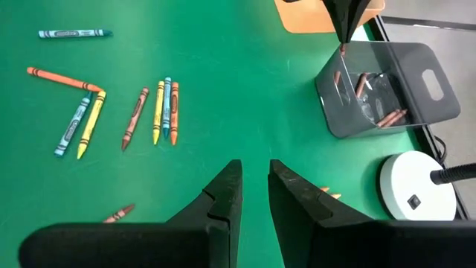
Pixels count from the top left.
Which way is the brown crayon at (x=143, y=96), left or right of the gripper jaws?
left

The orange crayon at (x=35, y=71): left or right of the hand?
left

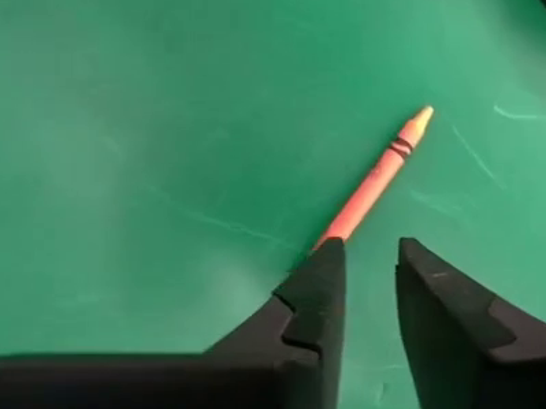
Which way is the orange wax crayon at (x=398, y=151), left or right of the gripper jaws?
right

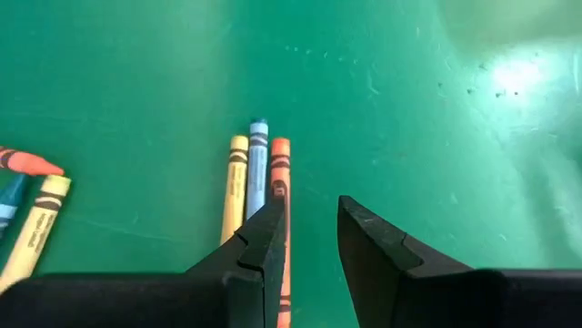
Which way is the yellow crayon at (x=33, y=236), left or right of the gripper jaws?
left

